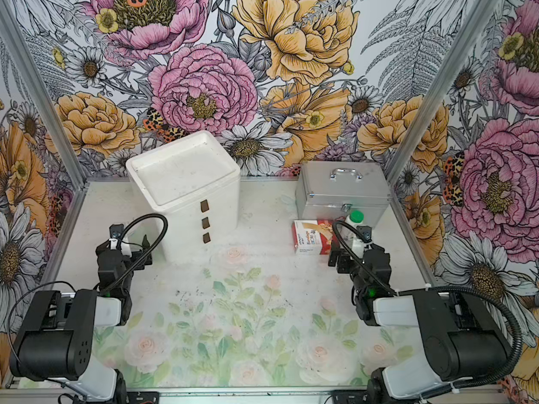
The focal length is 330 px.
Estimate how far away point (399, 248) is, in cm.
105.3
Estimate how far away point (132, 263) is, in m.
0.843
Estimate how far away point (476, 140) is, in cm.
85.9
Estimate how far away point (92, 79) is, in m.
0.972
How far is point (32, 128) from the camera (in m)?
0.984
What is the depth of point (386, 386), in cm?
65.5
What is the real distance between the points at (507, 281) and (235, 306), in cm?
66.4
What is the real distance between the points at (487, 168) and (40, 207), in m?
1.265
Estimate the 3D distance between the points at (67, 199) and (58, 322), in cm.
78.0
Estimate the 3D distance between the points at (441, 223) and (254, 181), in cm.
63.5
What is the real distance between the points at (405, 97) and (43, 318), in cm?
112.6
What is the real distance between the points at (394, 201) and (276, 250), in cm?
54.4
